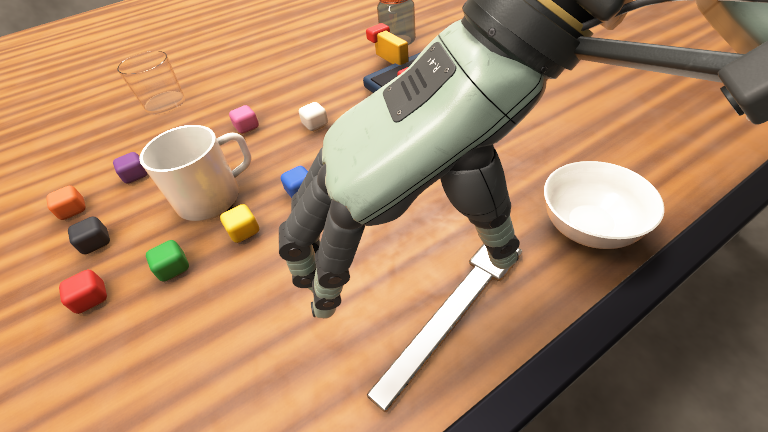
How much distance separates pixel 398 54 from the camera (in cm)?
78.5

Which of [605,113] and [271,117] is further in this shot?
[271,117]

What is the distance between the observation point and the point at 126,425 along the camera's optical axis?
40.9 cm

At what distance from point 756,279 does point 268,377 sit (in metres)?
1.589

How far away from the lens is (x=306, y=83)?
2.745 feet

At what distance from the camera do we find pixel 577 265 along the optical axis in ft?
1.587

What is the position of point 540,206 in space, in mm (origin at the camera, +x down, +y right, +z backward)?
(-13, 211, -552)

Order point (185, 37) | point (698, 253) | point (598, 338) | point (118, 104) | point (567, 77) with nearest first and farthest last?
point (598, 338) → point (698, 253) → point (567, 77) → point (118, 104) → point (185, 37)

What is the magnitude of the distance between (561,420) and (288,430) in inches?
38.01

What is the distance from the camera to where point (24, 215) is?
64.1 centimetres

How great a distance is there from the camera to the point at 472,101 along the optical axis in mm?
188

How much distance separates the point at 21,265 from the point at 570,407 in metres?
1.234

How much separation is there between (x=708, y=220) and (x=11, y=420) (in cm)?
80.7

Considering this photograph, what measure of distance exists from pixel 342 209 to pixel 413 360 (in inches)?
10.18

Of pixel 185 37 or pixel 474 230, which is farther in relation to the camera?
pixel 185 37

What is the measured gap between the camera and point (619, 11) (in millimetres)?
168

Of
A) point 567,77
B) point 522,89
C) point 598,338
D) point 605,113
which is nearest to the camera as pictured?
point 522,89

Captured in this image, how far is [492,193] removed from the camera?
21.8cm

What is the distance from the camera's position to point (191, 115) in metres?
0.795

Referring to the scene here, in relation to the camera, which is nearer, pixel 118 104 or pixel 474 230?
pixel 474 230

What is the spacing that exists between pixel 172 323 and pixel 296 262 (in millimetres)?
297

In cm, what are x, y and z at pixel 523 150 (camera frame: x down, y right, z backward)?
(-10.1, 21.5, -63.2)

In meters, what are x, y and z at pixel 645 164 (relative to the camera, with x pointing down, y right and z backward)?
(-0.074, 0.374, -0.586)
